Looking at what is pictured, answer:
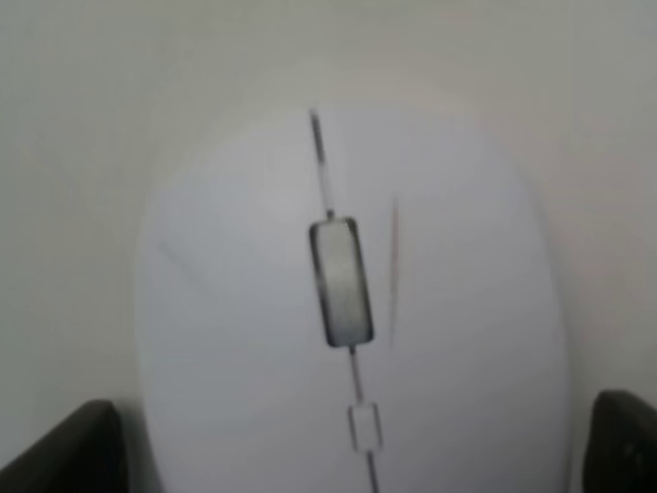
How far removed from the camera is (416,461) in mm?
101

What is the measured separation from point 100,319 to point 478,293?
0.202 feet

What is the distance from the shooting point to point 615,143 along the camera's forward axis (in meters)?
0.117

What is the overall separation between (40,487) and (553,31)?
94 millimetres

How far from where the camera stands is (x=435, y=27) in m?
0.108

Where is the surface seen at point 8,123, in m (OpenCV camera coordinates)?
(-0.047, -0.018, 0.106)

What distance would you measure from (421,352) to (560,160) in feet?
0.136

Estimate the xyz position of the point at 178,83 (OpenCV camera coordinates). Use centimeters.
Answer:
(-2.2, -2.4, 10.7)

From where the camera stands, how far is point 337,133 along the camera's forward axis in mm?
103

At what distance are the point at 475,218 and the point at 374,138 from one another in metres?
0.019

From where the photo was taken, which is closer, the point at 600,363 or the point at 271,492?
the point at 271,492

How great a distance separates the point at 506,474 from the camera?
4.07 inches

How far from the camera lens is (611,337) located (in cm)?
13.0

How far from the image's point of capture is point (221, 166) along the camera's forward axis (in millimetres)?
103

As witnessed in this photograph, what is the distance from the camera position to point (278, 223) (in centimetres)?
9.9

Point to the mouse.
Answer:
(347, 317)

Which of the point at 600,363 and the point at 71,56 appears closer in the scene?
the point at 71,56
